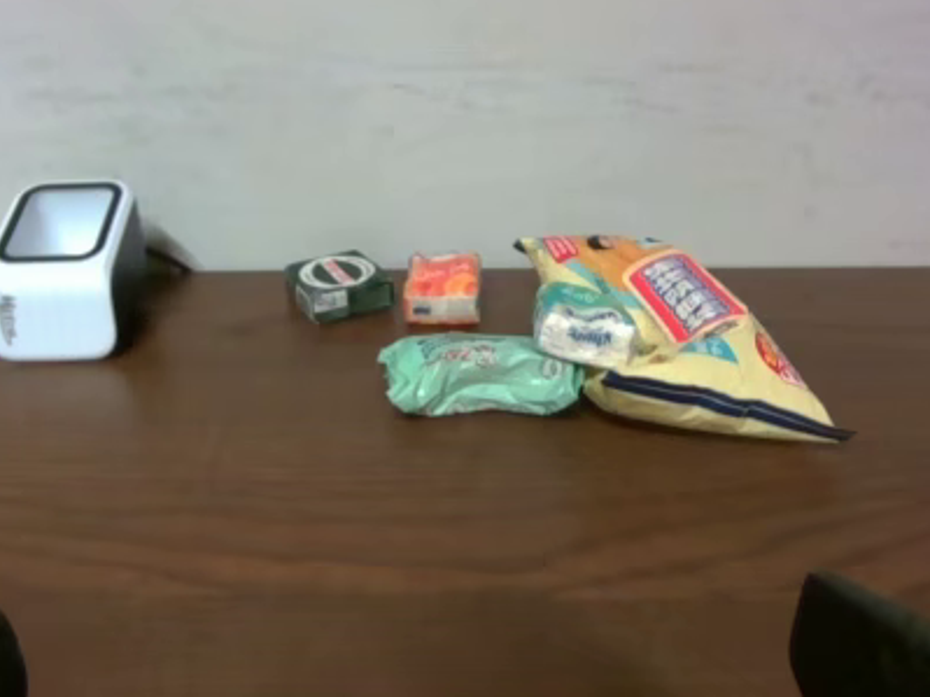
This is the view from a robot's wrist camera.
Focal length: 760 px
Prompt: If the teal packet near 458,374 is dragged toward the white barcode scanner, which side of the teal packet near 458,374 leads, right or left?
[A] left [B] right
Response: A

Prompt: To make space for a caption beside the white barcode scanner, away from the teal packet near 458,374, should the image be padded on the left or right edge?
[A] right [B] left
Response: B

